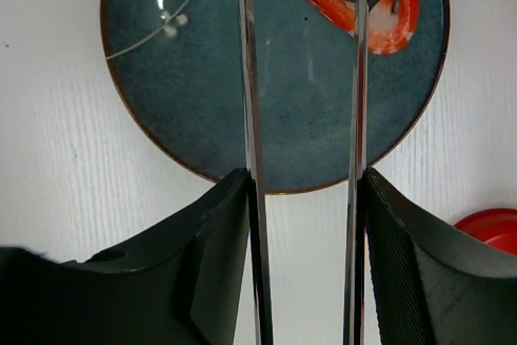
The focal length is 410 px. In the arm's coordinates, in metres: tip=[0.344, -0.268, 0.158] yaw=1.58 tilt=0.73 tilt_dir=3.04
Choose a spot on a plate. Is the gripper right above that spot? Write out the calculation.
Plate: pixel (191, 93)
Spot straight below the gripper: (287, 126)
Error right in the image ~ -0.063 m
Error up in the image ~ 0.024 m
Image right, in the arm's axes = (cos(yaw), sin(yaw)) = (cos(1.58), sin(1.58)) = (-0.009, 1.000)
Image up, in the arm's axes = (-sin(yaw), cos(yaw)) = (-1.000, -0.009)
Move = error right * image right + error up * image up = -0.063 * (-0.009, 1.000) + 0.024 * (-1.000, -0.009) = (-0.023, -0.063) m
Target = tip + move = (0.344, -0.268) + (-0.023, -0.063) = (0.321, -0.331) m
Length of the move = sqrt((-0.023)**2 + (-0.063)**2) = 0.067 m
Lined up (within 0.02 m)? 0.067 >= 0.02, so no
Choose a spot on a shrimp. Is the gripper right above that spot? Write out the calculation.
Shrimp: pixel (380, 14)
Spot straight below the gripper: (287, 126)
Error right in the image ~ 0.058 m
Error up in the image ~ 0.071 m
Image right, in the arm's axes = (cos(yaw), sin(yaw)) = (cos(1.58), sin(1.58)) = (-0.009, 1.000)
Image up, in the arm's axes = (-sin(yaw), cos(yaw)) = (-1.000, -0.009)
Move = error right * image right + error up * image up = 0.058 * (-0.009, 1.000) + 0.071 * (-1.000, -0.009) = (-0.072, 0.057) m
Target = tip + move = (0.344, -0.268) + (-0.072, 0.057) = (0.272, -0.211) m
Length of the move = sqrt((-0.072)**2 + 0.057**2) = 0.092 m
Lined up (within 0.02 m)? 0.092 >= 0.02, so no
